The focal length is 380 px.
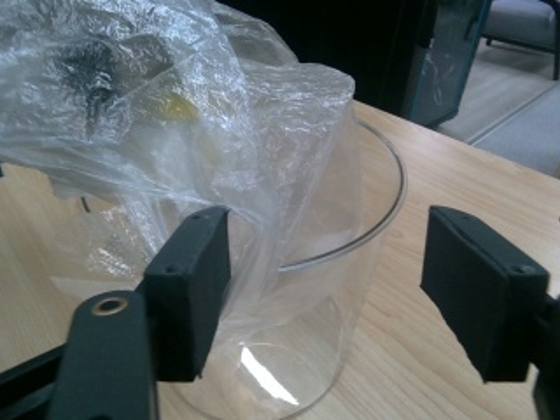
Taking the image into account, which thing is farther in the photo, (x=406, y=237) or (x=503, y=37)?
(x=503, y=37)

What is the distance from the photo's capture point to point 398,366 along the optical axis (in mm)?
275

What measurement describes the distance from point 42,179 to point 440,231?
49.7 centimetres

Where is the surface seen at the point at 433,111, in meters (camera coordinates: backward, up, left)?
(-1.797, 0.477, -0.740)

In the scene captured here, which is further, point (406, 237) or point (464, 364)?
point (406, 237)

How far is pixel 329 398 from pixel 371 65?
1414mm

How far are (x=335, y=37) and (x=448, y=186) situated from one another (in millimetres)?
1163

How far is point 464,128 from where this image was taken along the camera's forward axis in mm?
2045

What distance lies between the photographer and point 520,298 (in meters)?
0.07

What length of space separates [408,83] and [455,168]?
1.17 metres

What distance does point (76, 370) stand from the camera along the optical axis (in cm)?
5.1

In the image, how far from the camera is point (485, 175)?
480 millimetres

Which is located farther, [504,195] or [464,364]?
[504,195]

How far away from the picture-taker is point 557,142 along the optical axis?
1.92 metres

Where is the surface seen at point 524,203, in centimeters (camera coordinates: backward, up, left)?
(-43.3, 0.7, -28.8)

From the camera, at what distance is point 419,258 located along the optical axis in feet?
1.19

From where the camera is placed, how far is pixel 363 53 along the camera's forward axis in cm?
143.9
